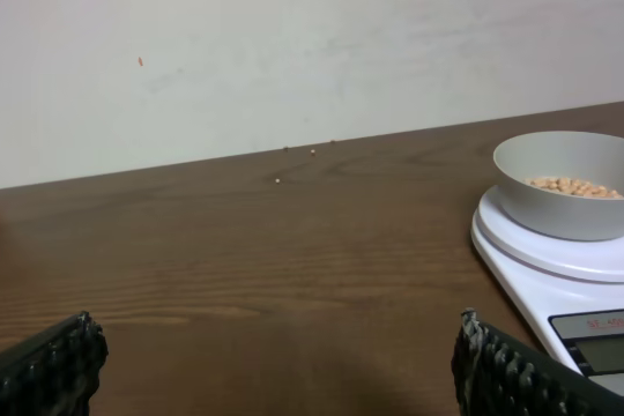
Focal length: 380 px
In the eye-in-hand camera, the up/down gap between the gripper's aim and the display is 10.7 cm down.
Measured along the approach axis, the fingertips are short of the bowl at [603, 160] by 23.7 cm.
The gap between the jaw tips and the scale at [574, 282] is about 27.5 cm.
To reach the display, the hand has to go right.
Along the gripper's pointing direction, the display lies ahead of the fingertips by 9.4 cm.
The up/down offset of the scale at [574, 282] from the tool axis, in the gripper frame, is 9.4 cm down.
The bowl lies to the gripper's right.
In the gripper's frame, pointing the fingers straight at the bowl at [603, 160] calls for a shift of 27.9 cm right and 3.2 cm down.
